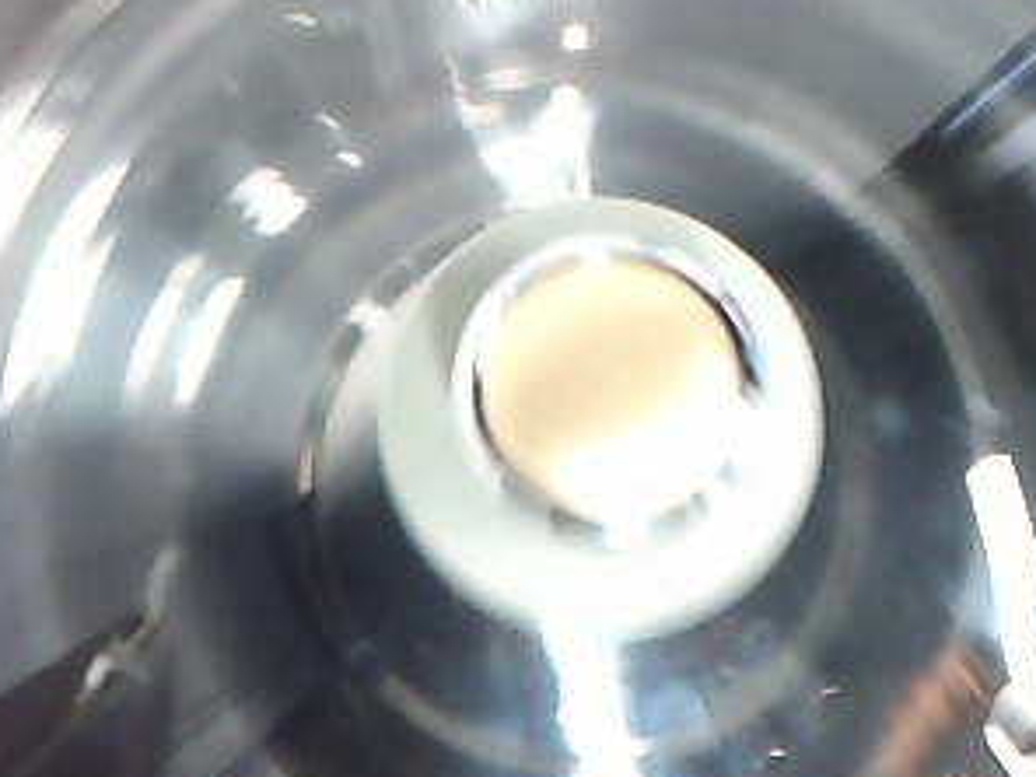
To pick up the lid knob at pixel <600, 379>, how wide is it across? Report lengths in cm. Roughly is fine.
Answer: 4
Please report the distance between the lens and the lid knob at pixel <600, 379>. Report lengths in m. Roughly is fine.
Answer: 0.23
